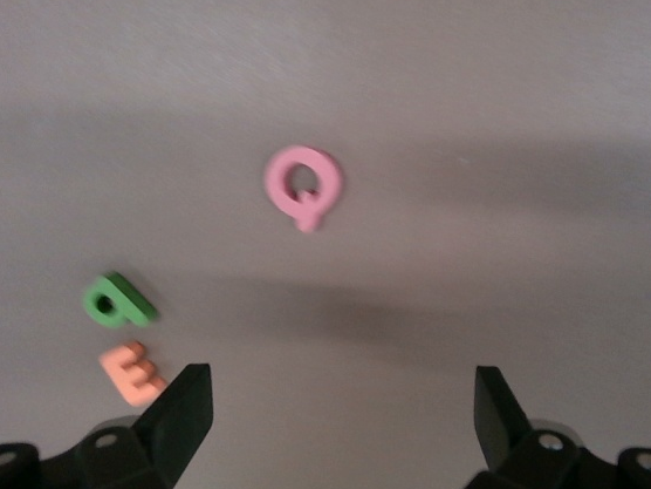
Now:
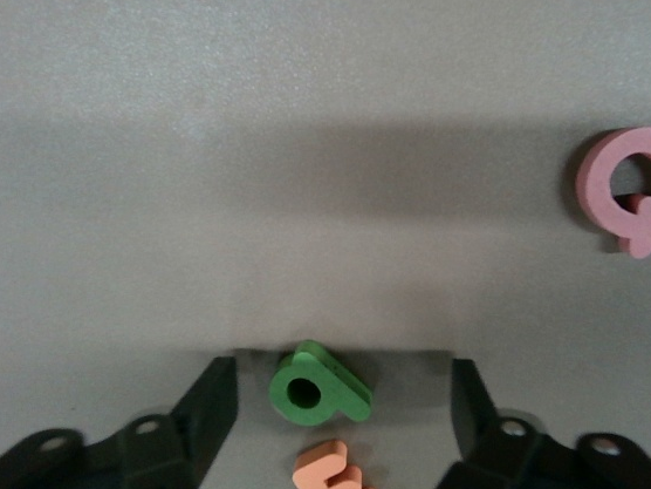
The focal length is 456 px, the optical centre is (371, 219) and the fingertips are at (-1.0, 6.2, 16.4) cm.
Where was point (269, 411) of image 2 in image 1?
[83, 313]
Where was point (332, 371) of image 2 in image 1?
[120, 290]
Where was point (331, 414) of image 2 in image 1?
[124, 321]
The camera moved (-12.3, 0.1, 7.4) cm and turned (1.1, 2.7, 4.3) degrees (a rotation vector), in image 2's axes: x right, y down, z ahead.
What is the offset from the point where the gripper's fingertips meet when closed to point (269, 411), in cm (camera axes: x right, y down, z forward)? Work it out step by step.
Match in image 1: (83, 313)
Lens distortion: small
Corrected for the turn = (83, 313) rotated by (-1.1, -2.7, -4.3) degrees = (59, 348)
Disparity in x = 59 − 269 = -210 px
Pixels from centre = 59 − 371 = -312 px
Depth = (focal length × move right − pixels from centre × move ahead) ÷ disparity = (456 × (-12.3) − (-312) × 7.4) ÷ (-210) = (-5608.8 − (-2308.8)) ÷ (-210) = -3300 ÷ (-210) = 15.7 cm
Right of the camera = (x − centre x) × depth ÷ focal length = (269 − 371) × 15.7 ÷ 456 = -3.5 cm
Down from the camera = (y − centre y) × depth ÷ focal length = (411 − 219) × 15.7 ÷ 456 = 6.6 cm
Offset = (right, down, depth) − fingertips = (-3.5, 6.6, 15.7) − (-1.0, 6.2, 16.4) = (-2.5, 0.4, -0.7) cm
Is that point where the fingertips would close? maybe
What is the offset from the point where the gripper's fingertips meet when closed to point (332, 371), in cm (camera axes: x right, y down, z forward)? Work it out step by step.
Match in image 1: (120, 290)
Lens distortion: small
Corrected for the turn = (120, 290) rotated by (-1.1, -2.7, -4.3) degrees = (97, 321)
Disparity in x = 97 − 332 = -235 px
Pixels from centre = 97 − 371 = -274 px
Depth = (focal length × move right − pixels from centre × move ahead) ÷ disparity = (456 × (-12.3) − (-274) × 7.4) ÷ (-235) = (-5608.8 − (-2027.6)) ÷ (-235) = -3581.2 ÷ (-235) = 15.2 cm
Right of the camera = (x − centre x) × depth ÷ focal length = (332 − 371) × 15.2 ÷ 456 = -1.3 cm
Down from the camera = (y − centre y) × depth ÷ focal length = (371 − 219) × 15.2 ÷ 456 = 5.1 cm
Offset = (right, down, depth) − fingertips = (-1.3, 5.1, 15.2) − (-1.0, 6.2, 16.4) = (-0.3, -1.1, -1.2) cm
Is that point where the fingertips would close? maybe
